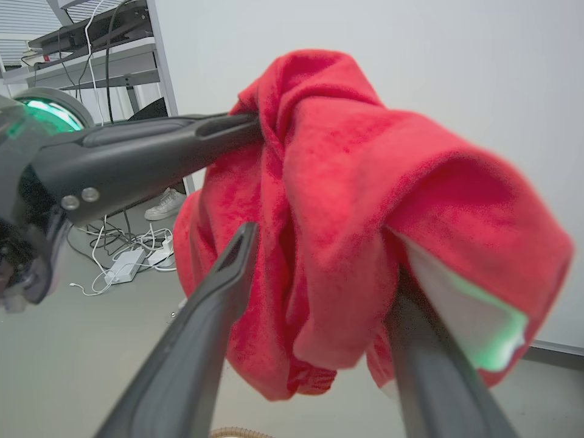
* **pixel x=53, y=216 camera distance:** 9.8 centimeters
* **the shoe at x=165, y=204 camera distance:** 174.3 centimeters
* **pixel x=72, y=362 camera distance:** 79.6 centimeters
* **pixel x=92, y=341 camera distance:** 86.5 centimeters
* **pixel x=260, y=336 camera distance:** 11.2 centimeters
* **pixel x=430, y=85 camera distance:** 48.8 centimeters
